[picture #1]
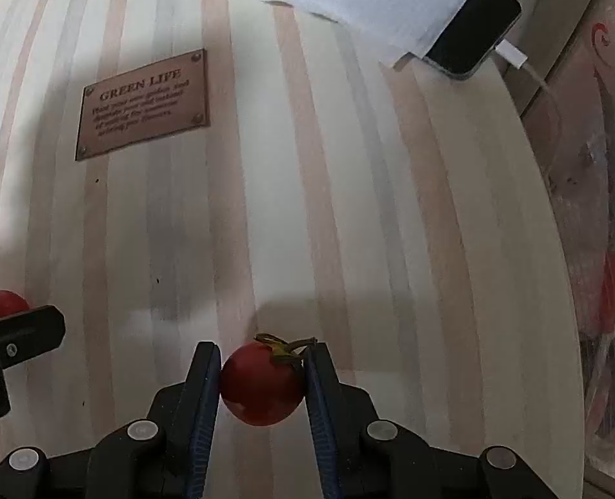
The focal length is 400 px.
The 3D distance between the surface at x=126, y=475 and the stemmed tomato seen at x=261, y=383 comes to 2 in.
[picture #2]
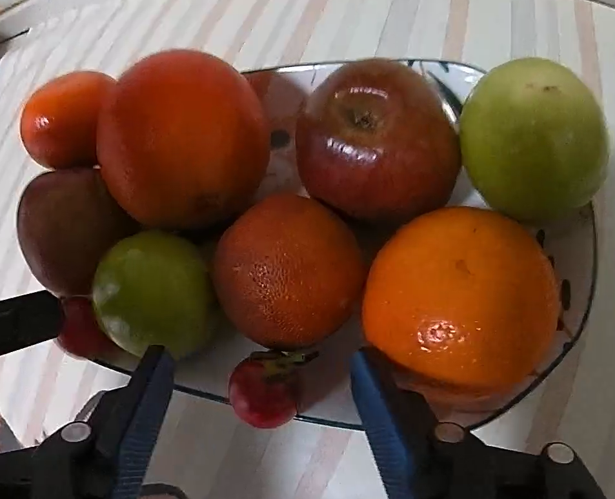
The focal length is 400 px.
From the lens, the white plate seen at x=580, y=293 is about 5 in away.
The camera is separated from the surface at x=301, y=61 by 9 in.
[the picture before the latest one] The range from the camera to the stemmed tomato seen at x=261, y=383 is 4 in.
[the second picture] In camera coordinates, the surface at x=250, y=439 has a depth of 6 in.
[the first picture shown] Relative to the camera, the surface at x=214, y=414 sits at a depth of 4 in.
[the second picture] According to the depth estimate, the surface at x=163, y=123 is 5 in from the camera.
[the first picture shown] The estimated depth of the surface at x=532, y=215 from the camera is 6 in.
